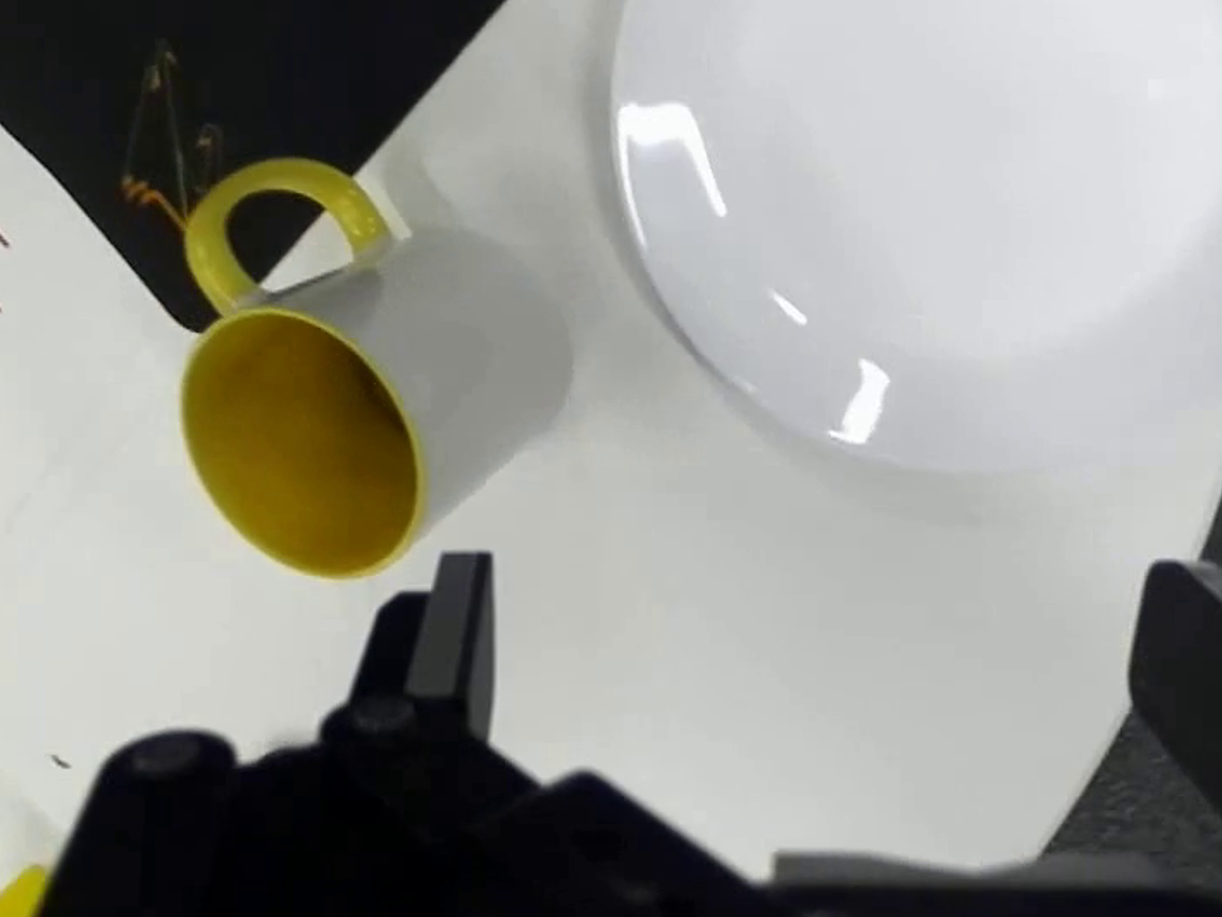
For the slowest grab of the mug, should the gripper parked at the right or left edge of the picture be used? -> right
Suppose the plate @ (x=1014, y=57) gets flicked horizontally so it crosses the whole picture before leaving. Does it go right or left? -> left
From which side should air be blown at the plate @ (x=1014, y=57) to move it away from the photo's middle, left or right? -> left
